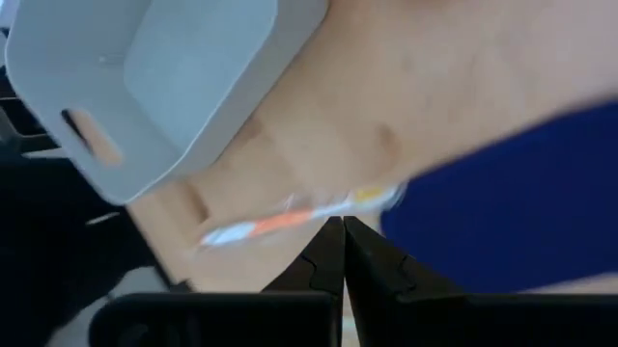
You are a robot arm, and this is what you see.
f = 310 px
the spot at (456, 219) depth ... 0.200 m
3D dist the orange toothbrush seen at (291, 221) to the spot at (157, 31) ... 0.193 m
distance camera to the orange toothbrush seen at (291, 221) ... 0.252 m
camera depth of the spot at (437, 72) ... 0.187 m
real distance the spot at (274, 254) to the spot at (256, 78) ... 0.146 m
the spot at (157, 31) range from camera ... 0.261 m
